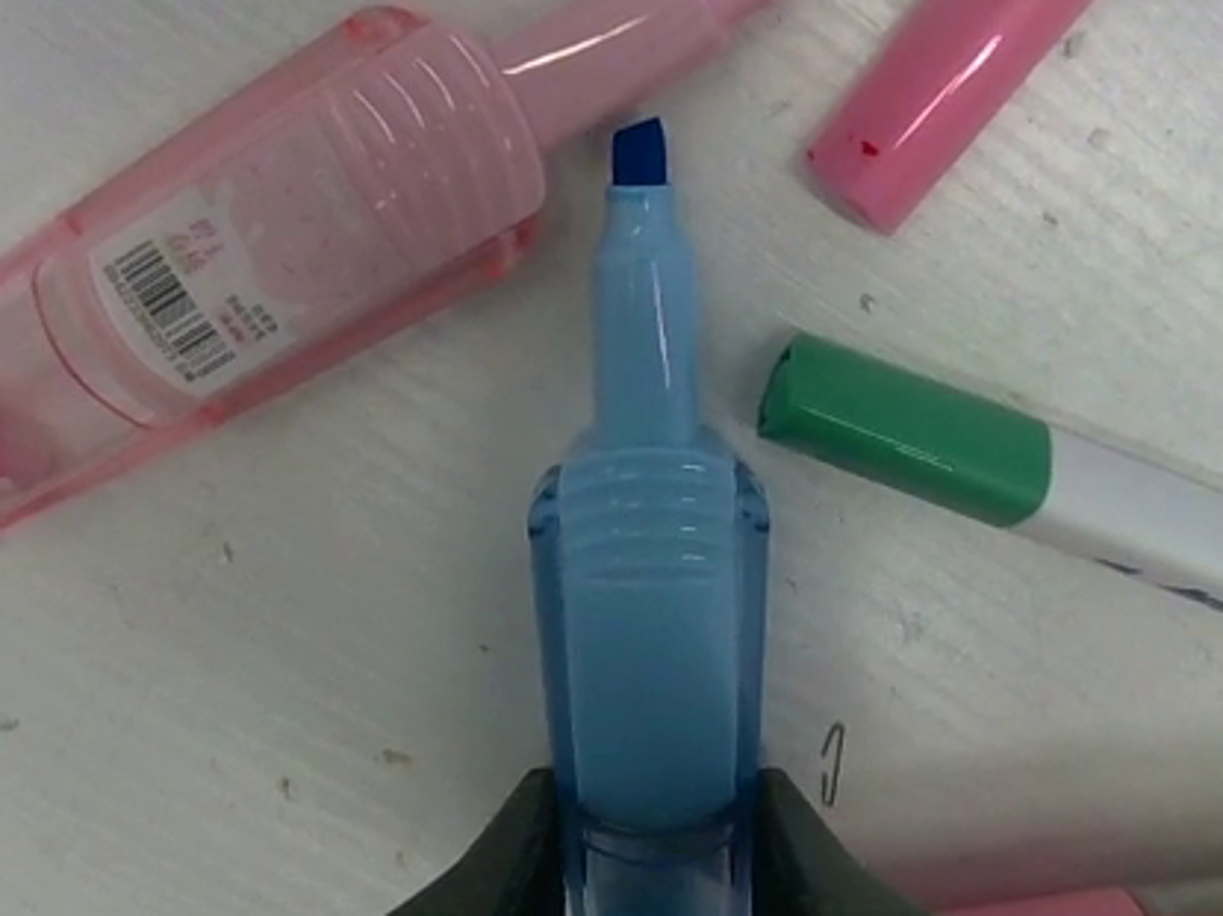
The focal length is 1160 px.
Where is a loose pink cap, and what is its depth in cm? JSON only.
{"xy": [959, 60], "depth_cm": 10.7}
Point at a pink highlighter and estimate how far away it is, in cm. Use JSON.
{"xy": [193, 272], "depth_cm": 11.1}
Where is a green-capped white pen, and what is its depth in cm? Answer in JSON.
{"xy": [1180, 511], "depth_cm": 13.1}
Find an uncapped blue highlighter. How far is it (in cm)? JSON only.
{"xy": [649, 584], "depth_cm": 12.3}
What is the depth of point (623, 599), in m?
0.123
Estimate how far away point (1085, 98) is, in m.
0.115
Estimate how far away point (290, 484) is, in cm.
13.3
